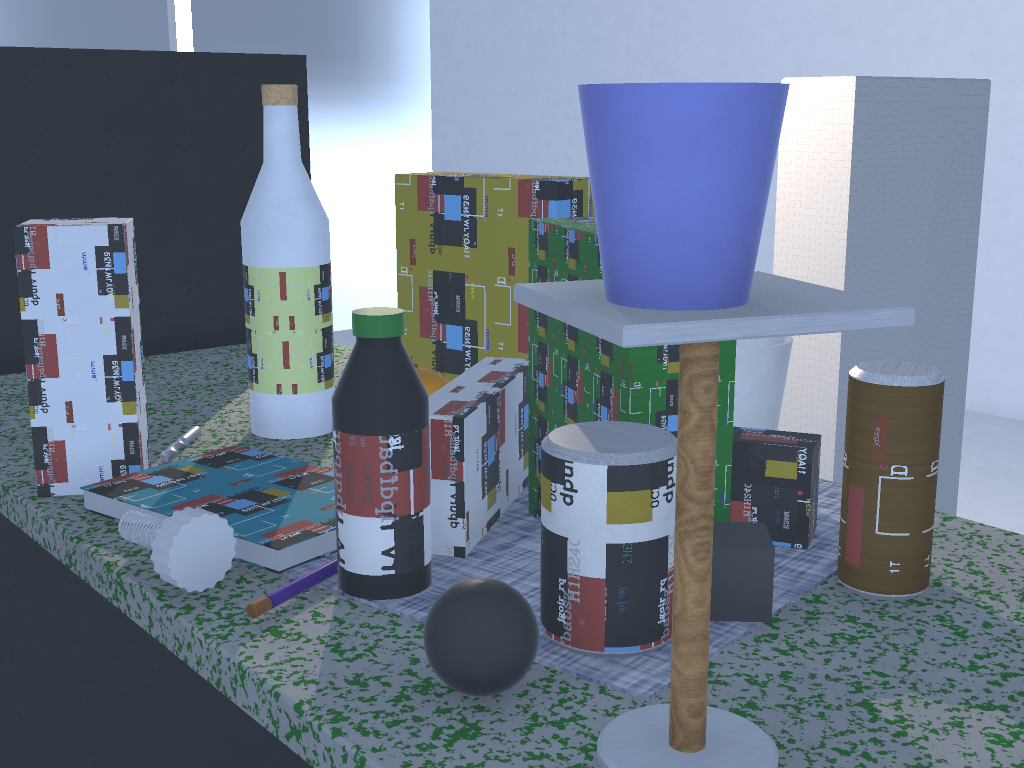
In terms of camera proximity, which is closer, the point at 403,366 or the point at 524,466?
the point at 403,366

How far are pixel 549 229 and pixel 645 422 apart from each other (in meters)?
0.157

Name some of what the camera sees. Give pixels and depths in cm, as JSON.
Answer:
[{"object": "pen", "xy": [292, 589], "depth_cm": 71.0}, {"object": "box", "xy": [82, 350], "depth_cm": 89.2}]

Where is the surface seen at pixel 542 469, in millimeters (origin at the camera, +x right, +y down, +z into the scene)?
(16, 45, 641)

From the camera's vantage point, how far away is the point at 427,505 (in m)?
0.720

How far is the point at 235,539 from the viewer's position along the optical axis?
74.3cm

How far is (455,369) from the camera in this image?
3.516 feet

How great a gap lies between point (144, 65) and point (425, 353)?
54.6 cm

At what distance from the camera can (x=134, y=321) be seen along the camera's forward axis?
0.919m

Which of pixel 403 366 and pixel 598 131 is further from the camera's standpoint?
pixel 403 366

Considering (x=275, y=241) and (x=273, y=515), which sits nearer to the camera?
(x=273, y=515)

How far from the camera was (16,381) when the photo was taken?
1.299 metres

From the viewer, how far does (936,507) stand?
8.635ft

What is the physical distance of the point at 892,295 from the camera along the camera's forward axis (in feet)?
7.866

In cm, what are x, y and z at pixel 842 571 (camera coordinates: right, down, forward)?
(19.7, 11.2, 72.9)

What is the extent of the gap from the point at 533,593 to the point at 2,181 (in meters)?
0.867

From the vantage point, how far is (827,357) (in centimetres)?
234.8

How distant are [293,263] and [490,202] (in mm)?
175
